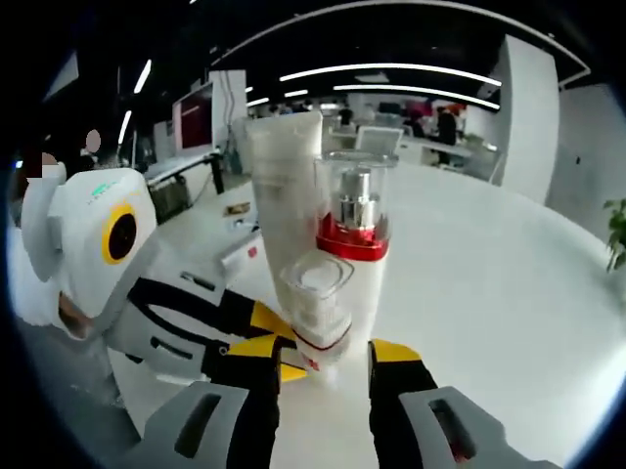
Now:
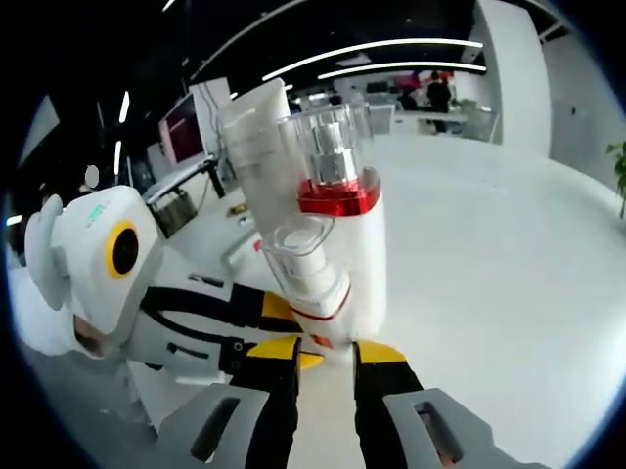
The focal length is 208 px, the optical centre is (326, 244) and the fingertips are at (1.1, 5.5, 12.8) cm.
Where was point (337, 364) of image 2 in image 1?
[319, 384]
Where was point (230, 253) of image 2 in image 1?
[224, 255]
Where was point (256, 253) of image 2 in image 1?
[250, 259]
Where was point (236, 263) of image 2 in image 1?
[229, 266]
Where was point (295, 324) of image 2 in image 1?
[287, 340]
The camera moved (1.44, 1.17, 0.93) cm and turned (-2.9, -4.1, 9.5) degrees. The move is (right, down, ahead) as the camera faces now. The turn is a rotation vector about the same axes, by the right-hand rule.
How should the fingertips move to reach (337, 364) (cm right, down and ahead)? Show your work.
Same point in image 1: (319, 384)
Lens distortion: large, but it mostly cancels out here
Without the rotation = (319, 384) rotated by (2.9, 4.1, -9.5) degrees = (356, 368)
Disparity in x = 356 - 337 = 19 px
Pixels from centre = 356 - 326 = 30 px
Depth = (focal length * move right - pixels from centre * move ahead) / disparity = (208 * 1.44 - 30 * 0.93) / 19 = (299.52 - 27.9) / 19 = 271.62 / 19 = 14.3 cm
Right of the camera ~ 0.9 cm
Down from the camera ~ 9.5 cm
From the fingertips = (right, down, depth) - fingertips = (0.9, 9.5, 14.3) - (1.1, 5.5, 12.8) = (-0.2, 4.0, 1.5) cm
Would closing now pinch that exact spot? no
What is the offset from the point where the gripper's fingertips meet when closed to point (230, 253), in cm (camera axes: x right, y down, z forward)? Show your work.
Same point in image 1: (224, 255)
Lens distortion: small
Without the rotation = (224, 255) rotated by (2.9, 4.1, -9.5) degrees = (244, 259)
Disparity in x = 244 - 230 = 14 px
Pixels from centre = 244 - 326 = -82 px
Depth = (focal length * move right - pixels from centre * move ahead) / disparity = (208 * 1.44 - (-82) * 0.93) / 14 = (299.52 - (-76.26)) / 14 = 375.78 / 14 = 26.8 cm
Right of the camera ~ -13.4 cm
Down from the camera ~ 1.3 cm
From the fingertips = (right, down, depth) - fingertips = (-13.4, 1.3, 26.8) - (1.1, 5.5, 12.8) = (-14.5, -4.2, 14.0) cm
Would closing now pinch that exact spot? no
